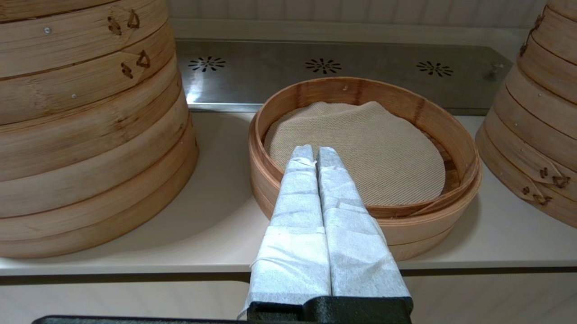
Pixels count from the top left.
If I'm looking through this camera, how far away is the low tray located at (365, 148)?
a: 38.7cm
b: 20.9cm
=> a: 38.7cm
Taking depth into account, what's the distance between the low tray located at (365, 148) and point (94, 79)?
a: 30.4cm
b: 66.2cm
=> a: 30.4cm
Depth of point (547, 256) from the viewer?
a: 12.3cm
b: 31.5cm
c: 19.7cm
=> b: 31.5cm
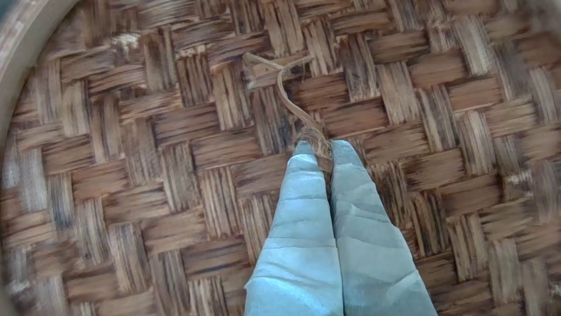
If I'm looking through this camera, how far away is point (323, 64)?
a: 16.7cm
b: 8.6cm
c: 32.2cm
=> a: 16.7cm
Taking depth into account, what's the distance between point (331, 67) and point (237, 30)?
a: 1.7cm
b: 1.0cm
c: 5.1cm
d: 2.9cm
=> c: 5.1cm
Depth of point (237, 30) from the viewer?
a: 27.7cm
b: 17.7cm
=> b: 17.7cm
